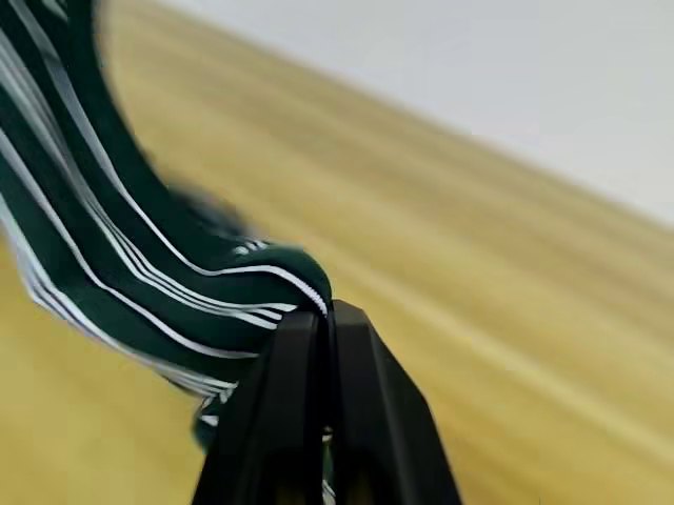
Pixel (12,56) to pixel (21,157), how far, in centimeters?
~4 cm.
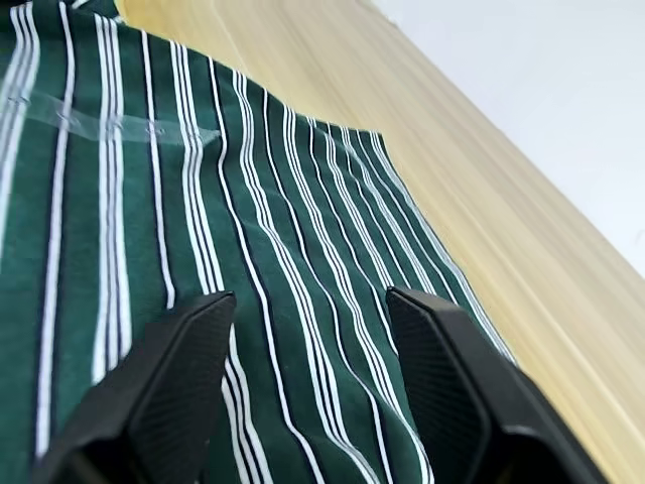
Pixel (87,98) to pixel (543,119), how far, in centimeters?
~63 cm.
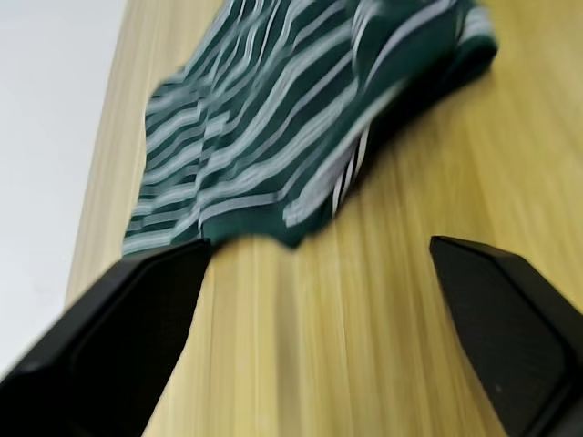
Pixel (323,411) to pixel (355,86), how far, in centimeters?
~16 cm.
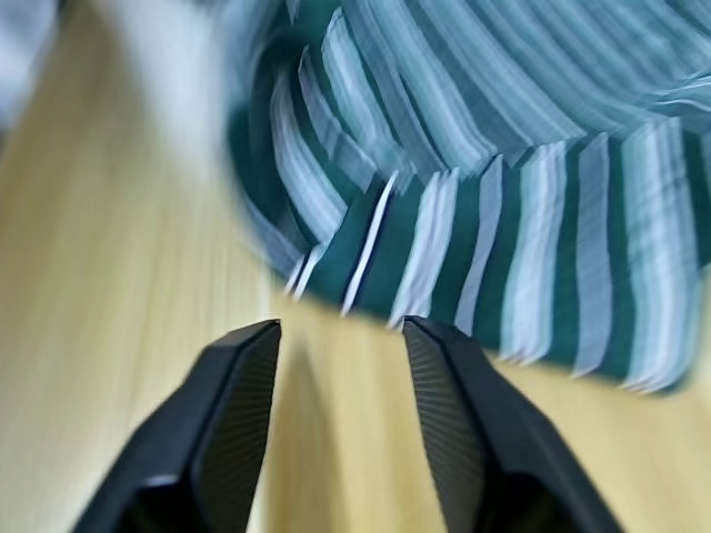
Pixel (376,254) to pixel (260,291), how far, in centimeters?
~5 cm.
